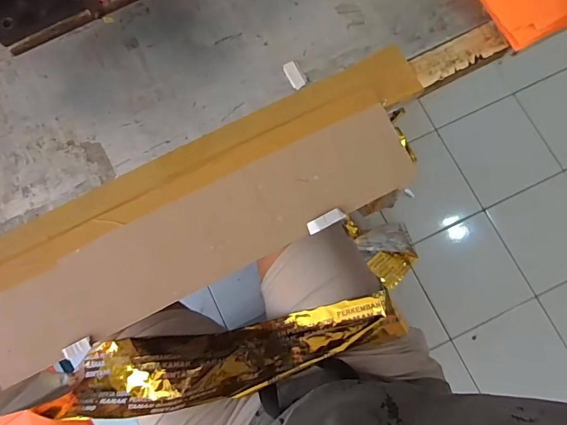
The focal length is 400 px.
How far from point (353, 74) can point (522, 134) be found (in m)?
1.331

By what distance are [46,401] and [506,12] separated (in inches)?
30.65

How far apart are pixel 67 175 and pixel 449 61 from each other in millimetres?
414

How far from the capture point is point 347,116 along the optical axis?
16.55 inches

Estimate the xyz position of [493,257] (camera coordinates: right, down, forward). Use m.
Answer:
(0.683, 0.146, 1.413)

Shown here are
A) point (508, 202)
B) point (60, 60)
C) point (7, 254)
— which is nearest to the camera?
point (7, 254)

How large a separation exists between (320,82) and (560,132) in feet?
4.304

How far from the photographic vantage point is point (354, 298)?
1.878ft

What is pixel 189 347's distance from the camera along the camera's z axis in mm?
586

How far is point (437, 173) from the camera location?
1430 millimetres

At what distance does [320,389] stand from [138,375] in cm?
27.9

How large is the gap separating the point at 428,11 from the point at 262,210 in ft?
0.920

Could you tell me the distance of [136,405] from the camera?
554mm

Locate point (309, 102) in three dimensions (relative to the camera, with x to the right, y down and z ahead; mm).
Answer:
(25, -113, 415)

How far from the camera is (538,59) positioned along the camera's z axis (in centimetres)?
140.0

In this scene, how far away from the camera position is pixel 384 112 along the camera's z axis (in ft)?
1.390

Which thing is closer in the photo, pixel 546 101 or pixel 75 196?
pixel 75 196

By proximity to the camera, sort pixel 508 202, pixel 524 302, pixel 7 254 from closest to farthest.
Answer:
pixel 7 254, pixel 524 302, pixel 508 202

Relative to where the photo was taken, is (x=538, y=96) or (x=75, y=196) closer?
(x=75, y=196)

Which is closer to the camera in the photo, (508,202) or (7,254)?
(7,254)

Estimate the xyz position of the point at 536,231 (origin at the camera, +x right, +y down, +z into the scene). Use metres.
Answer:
(0.906, 0.067, 1.573)

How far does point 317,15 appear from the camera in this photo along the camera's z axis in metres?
0.437

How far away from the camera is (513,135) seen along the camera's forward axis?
1.532 metres
